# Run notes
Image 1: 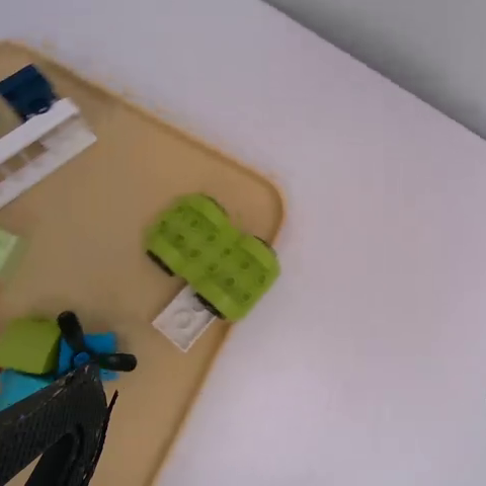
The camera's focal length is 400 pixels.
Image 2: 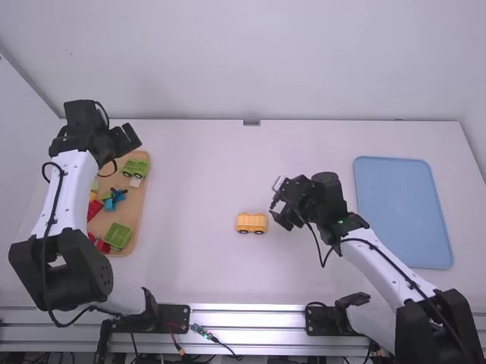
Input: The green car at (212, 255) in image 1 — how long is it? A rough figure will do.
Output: Approximately 10cm.
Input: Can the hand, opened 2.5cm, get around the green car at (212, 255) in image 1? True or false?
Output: false
